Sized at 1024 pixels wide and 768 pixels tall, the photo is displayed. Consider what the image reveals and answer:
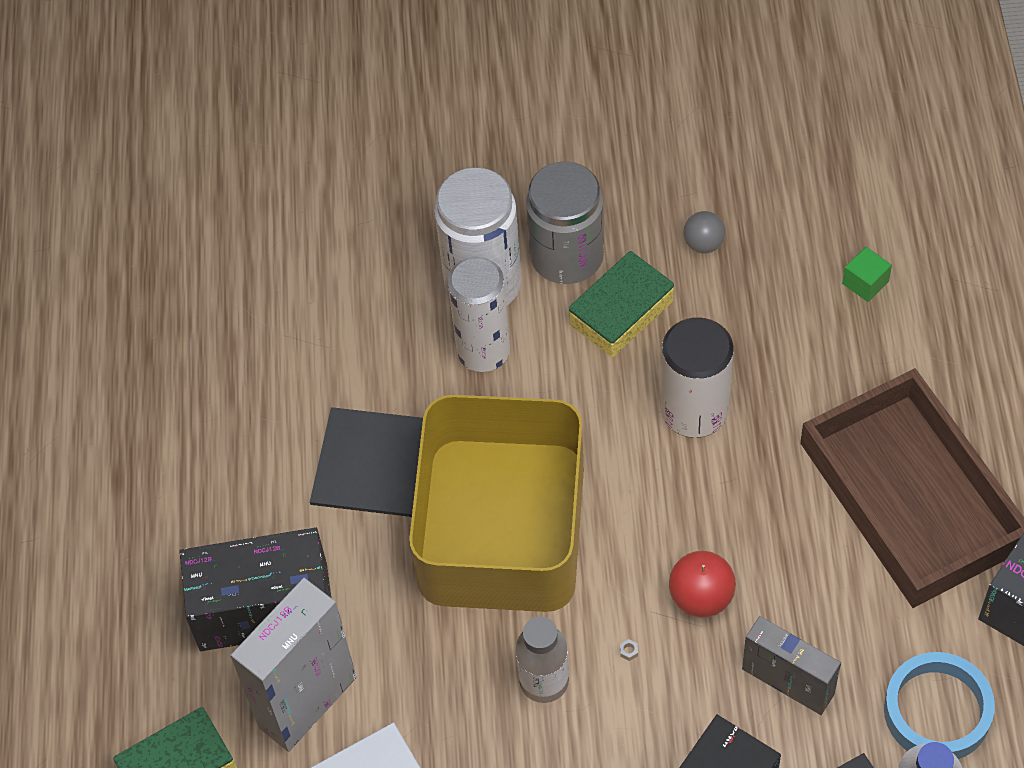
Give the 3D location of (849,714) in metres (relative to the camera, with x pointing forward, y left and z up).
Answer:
(1.995, -0.304, -0.297)

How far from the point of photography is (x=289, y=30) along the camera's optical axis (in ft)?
7.95

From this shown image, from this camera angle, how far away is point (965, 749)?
1.95 metres

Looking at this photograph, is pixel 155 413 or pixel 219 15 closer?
pixel 155 413

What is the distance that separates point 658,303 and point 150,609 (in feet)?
1.89

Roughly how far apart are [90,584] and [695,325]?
620 millimetres

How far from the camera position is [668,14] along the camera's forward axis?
2409mm

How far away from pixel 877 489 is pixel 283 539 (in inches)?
22.16

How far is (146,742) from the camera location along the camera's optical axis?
1.98 meters

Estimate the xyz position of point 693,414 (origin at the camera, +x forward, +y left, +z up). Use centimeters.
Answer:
(210.1, -17.2, -2.9)

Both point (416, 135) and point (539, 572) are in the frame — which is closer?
point (539, 572)

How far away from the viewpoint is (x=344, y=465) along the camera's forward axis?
7.021 ft

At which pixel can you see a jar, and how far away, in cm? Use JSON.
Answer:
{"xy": [478, 224], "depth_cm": 209.6}

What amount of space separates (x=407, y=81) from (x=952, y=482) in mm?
729

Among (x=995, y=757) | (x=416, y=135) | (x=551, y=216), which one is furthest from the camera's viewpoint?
(x=416, y=135)

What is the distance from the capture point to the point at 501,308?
211.0 centimetres

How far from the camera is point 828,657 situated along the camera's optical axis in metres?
1.94

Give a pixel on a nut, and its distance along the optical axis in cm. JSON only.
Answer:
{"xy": [629, 655], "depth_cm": 202.4}

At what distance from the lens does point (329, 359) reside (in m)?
2.21
